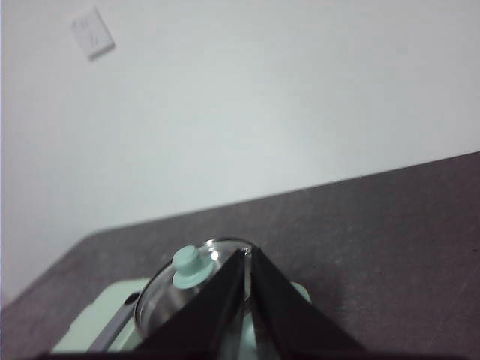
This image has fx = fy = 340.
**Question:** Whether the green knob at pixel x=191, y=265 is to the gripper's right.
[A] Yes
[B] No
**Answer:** [B]

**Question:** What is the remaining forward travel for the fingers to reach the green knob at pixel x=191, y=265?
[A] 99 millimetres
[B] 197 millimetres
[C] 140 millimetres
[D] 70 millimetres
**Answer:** [B]

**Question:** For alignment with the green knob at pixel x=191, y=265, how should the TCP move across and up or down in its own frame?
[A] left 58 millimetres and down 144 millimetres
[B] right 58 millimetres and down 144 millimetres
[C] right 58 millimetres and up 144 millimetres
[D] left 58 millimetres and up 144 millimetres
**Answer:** [A]

